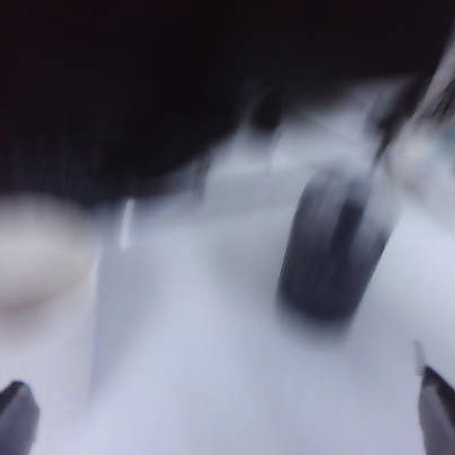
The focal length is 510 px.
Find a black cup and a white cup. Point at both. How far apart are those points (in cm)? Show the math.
Black cup: pixel (335, 254), depth ≈ 36.1 cm
White cup: pixel (9, 288), depth ≈ 31.6 cm
Gap in the image plane ≈ 20.7 cm
Depth gap = 36.1 - 31.6 = 4.5 cm
Straight-line distance = √(gap in the image plane² + depth gap²) = √(20.7² + 4.5²) = 21.2 cm
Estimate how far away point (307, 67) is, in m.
0.522
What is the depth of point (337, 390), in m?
0.385
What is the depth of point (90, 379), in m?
0.328
